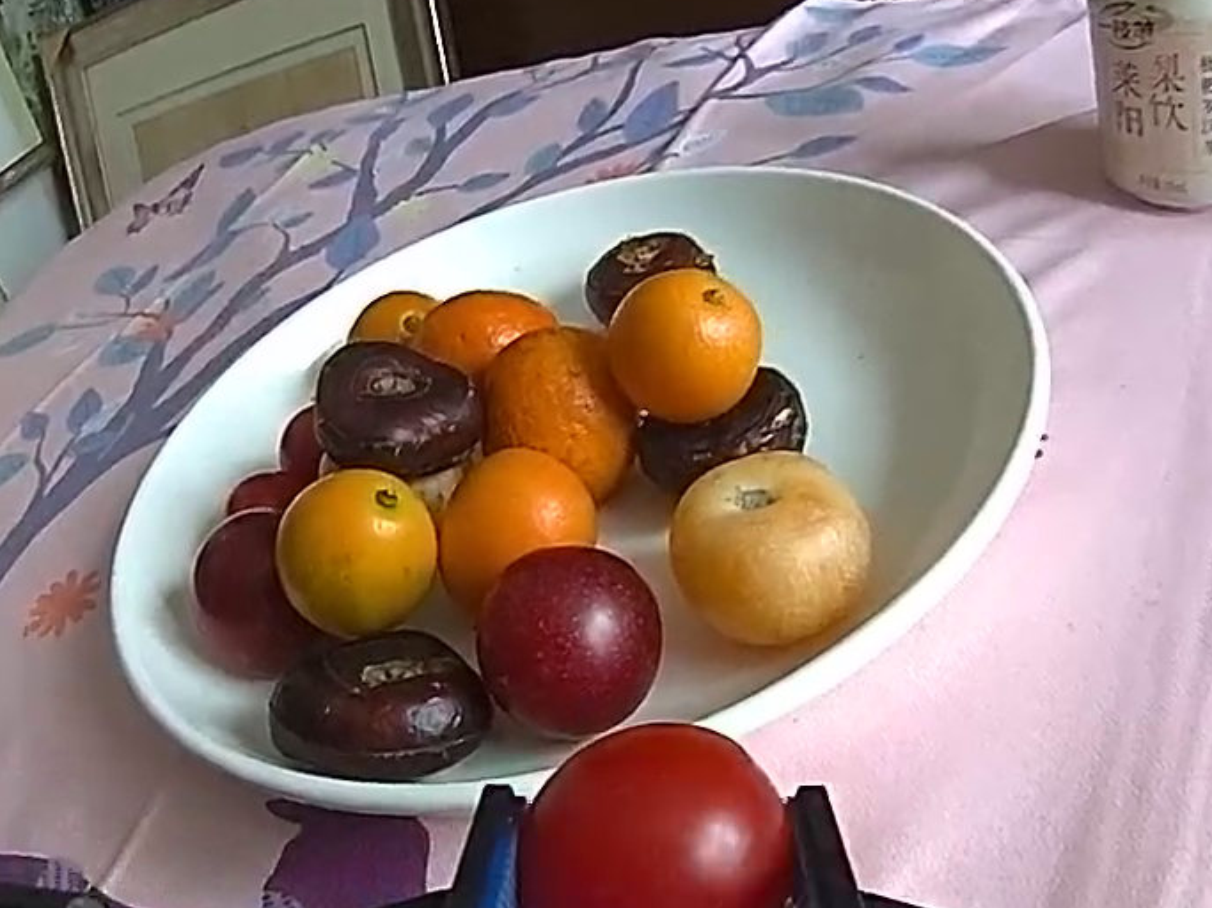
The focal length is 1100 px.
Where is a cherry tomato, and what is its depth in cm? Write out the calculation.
Location: (655, 843)
Endpoints: (520, 854), (788, 854)
Size in pixels = 788 - 520 = 268 px
Real size ≈ 2.7 cm
Depth = focal length · real size / size in pixels = 1100 · 2.7 / 268 = 11.1 cm
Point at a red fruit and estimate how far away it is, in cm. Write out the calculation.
Location: (566, 635)
Endpoints: (476, 641), (661, 641)
Size in pixels = 661 - 476 = 185 px
Real size ≈ 3.6 cm
Depth = focal length · real size / size in pixels = 1100 · 3.6 / 185 = 21.4 cm
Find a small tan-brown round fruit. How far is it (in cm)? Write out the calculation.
Location: (763, 531)
Endpoints: (683, 593), (857, 505)
Size in pixels = √((857 - 683)² + (593 - 505)²) = 195 px
Real size ≈ 4.0 cm
Depth = focal length · real size / size in pixels = 1100 · 4.0 / 195 = 22.6 cm
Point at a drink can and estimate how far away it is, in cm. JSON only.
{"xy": [1179, 27], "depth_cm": 29.0}
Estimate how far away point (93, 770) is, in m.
0.273
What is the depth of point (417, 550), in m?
0.234
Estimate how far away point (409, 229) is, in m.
0.484
